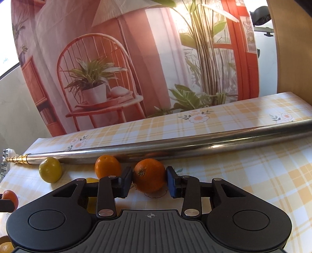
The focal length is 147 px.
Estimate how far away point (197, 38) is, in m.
0.423
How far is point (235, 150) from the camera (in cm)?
16.9
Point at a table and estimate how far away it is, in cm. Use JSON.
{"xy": [253, 175], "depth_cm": 13.4}
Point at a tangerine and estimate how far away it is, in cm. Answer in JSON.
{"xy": [149, 175], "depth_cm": 12.5}
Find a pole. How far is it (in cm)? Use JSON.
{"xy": [194, 145], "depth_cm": 17.9}
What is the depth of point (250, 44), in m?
0.370
